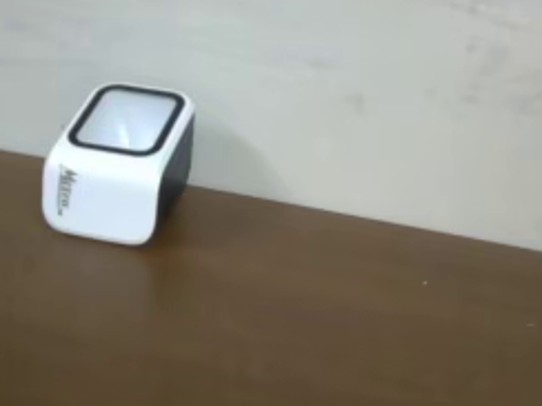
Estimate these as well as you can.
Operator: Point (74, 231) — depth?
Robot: Approx. 54.5 cm.
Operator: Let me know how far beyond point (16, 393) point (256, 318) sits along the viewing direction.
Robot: Approx. 9.6 cm.
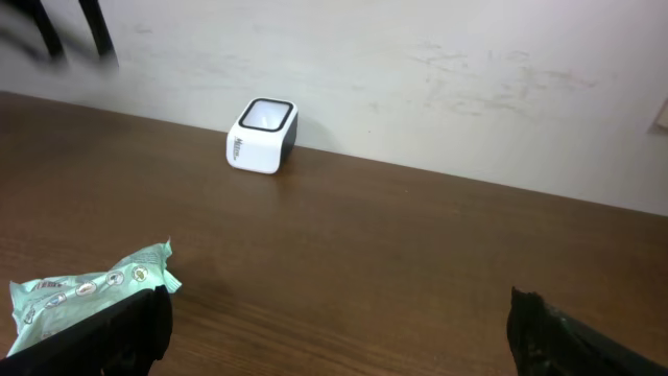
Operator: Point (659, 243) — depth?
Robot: Approx. 48.0 cm.
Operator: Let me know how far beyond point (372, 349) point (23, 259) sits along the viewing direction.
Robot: Approx. 5.0 cm.
